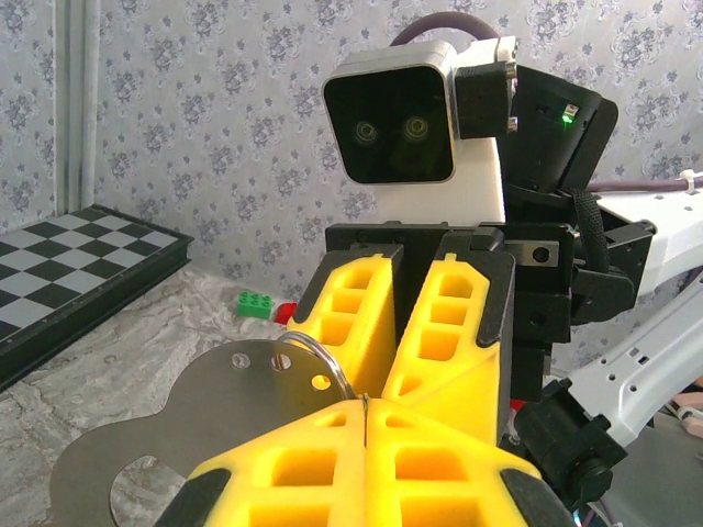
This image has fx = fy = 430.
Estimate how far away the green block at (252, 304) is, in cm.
61.4
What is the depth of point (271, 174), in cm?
69.8
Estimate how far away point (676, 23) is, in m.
0.54
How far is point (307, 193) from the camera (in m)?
0.70
